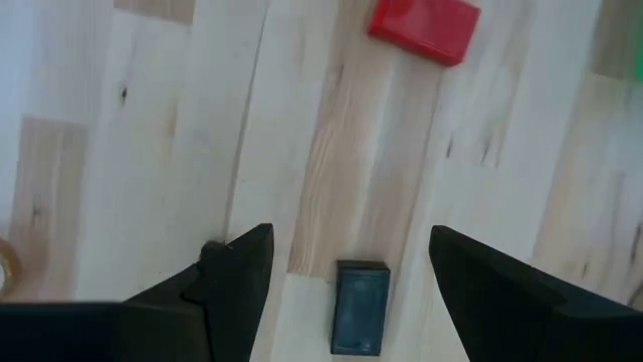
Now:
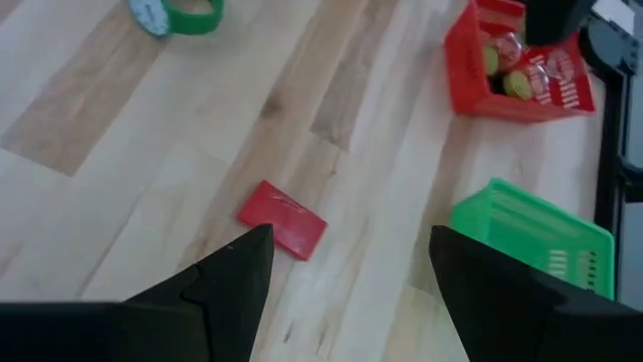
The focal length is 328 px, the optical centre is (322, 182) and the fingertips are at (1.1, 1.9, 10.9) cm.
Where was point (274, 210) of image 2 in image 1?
[412, 4]
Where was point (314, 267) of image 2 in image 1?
[468, 73]
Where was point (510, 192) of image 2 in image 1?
out of view
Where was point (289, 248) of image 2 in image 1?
[437, 52]
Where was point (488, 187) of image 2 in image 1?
out of view
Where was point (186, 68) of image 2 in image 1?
out of view
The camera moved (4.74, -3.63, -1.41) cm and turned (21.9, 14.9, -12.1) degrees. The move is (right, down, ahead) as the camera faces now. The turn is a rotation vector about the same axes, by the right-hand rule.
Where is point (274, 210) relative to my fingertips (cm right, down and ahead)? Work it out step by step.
In image 1: (412, 4)
Lens distortion: small
Corrected for the turn = (412, 4) rotated by (-21.9, -14.9, 12.1) degrees = (337, 158)
Disparity in x = 337 - 274 = 63 px
Pixels from centre = 337 - 322 = 15 px
Depth = (focal length * move right - pixels from centre * move ahead) / disparity = (328 * 4.74 - 15 * (-1.41)) / 63 = (1554.72 - (-21.15)) / 63 = 1575.87 / 63 = 25.0 cm
Right of the camera = (x - centre x) * depth / focal length = (274 - 322) * 25.0 / 328 = -3.7 cm
Down from the camera = (y - centre y) * depth / focal length = (210 - 182) * 25.0 / 328 = 2.1 cm
From the fingertips = (right, down, depth) - fingertips = (-3.7, 2.1, 25.0) - (1.1, 1.9, 10.9) = (-4.8, 0.2, 14.1) cm
If I closed now, would that point be between the fingertips? no
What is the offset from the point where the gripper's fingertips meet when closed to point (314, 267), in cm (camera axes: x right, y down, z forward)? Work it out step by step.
In image 1: (468, 73)
Lens distortion: small
Corrected for the turn = (468, 73) rotated by (-21.9, -14.9, 12.1) degrees = (376, 226)
Disparity in x = 376 - 314 = 62 px
Pixels from centre = 376 - 322 = 54 px
Depth = (focal length * move right - pixels from centre * move ahead) / disparity = (328 * 4.74 - 54 * (-1.41)) / 62 = (1554.72 - (-76.14)) / 62 = 1630.86 / 62 = 26.3 cm
Right of the camera = (x - centre x) * depth / focal length = (314 - 322) * 26.3 / 328 = -0.6 cm
Down from the camera = (y - centre y) * depth / focal length = (267 - 182) * 26.3 / 328 = 6.8 cm
From the fingertips = (right, down, depth) - fingertips = (-0.6, 6.8, 26.3) - (1.1, 1.9, 10.9) = (-1.7, 4.9, 15.4) cm
If I closed now, would that point be between the fingertips? no
